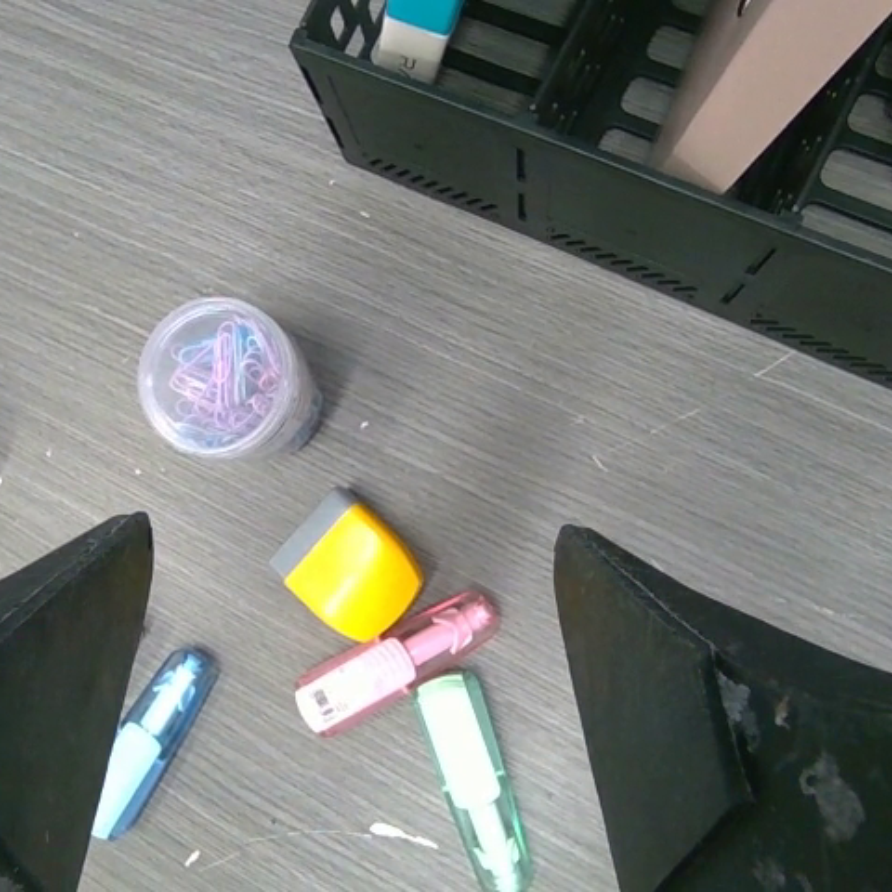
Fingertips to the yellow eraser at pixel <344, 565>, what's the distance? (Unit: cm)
It's 16.3 centimeters.

